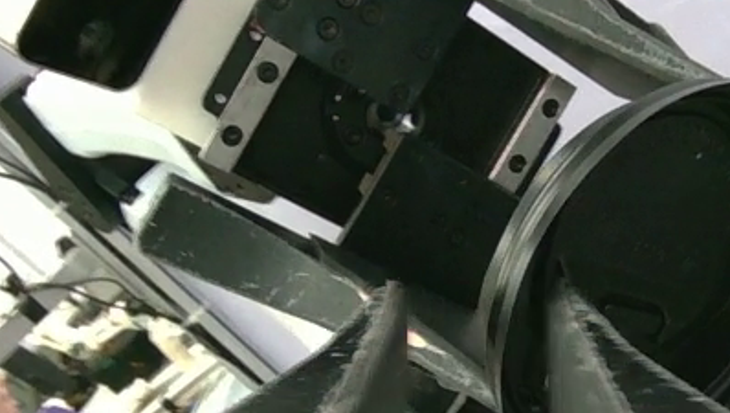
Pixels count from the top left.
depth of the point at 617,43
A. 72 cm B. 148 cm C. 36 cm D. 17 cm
D
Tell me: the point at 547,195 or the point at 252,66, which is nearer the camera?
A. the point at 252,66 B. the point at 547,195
B
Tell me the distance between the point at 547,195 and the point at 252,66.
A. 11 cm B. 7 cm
A
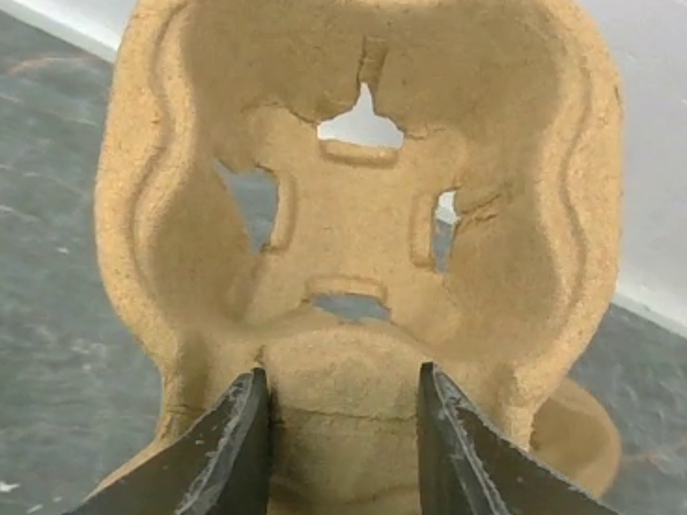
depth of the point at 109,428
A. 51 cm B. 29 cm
A
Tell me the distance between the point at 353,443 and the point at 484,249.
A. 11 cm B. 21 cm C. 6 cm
C
